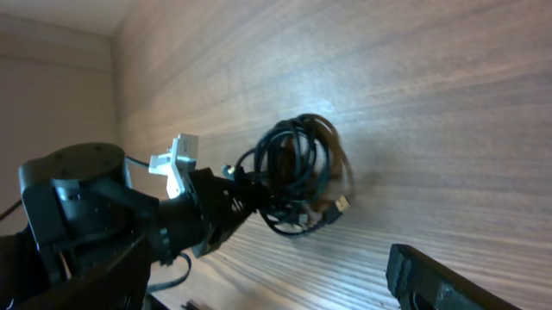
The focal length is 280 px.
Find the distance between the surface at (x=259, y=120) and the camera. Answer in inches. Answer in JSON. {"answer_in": 15.5}
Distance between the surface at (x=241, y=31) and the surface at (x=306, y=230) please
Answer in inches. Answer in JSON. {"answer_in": 11.6}
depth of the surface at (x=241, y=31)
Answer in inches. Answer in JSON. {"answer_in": 16.1}
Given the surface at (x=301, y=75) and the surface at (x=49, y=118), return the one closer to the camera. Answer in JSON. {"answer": "surface at (x=301, y=75)"}
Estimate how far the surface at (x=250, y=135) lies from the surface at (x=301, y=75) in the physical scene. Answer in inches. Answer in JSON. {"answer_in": 4.8}
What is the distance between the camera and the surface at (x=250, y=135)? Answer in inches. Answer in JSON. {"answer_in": 16.2}
